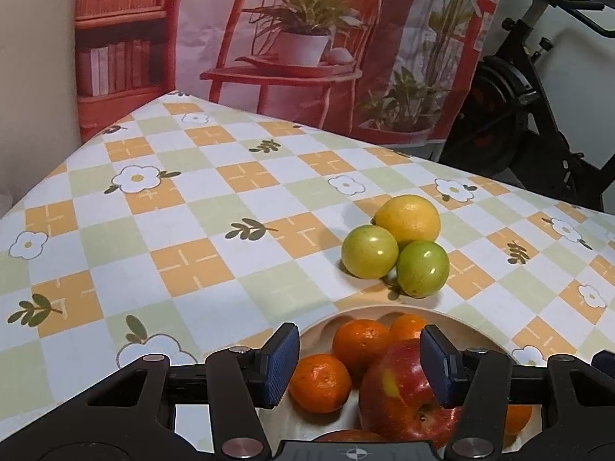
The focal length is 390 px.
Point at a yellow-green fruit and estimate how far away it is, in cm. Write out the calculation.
Position in the image: (369, 248)
Edges: (341, 250), (397, 252)
Apparent size = √((397 − 341)² + (252 − 250)²) = 56 px
Actual size ≈ 4.7 cm
Depth = focal length × actual size ÷ apparent size = 390 × 4.7 ÷ 56 = 32.7 cm
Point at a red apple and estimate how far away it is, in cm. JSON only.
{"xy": [398, 407], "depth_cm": 18.2}
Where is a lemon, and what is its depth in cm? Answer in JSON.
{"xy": [407, 215], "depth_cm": 34.7}
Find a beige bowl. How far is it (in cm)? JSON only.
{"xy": [288, 421], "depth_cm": 21.4}
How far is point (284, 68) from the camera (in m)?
0.88
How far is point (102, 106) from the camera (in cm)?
64.3
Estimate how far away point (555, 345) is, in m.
0.33
